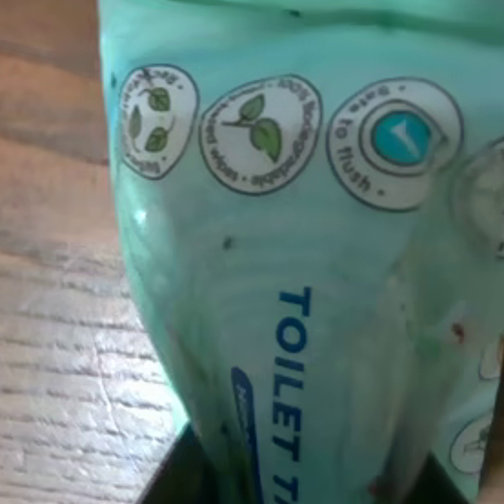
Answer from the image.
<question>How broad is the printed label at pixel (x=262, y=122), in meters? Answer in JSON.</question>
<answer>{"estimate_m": 0.018}</answer>
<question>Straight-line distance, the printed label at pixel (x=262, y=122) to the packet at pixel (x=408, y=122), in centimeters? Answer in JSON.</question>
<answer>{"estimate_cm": 2.0}</answer>
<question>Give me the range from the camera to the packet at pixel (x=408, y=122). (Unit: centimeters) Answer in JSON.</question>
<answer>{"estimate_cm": 8.3}</answer>
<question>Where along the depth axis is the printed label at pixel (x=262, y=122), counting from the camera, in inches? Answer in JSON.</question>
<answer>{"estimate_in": 3.3}</answer>
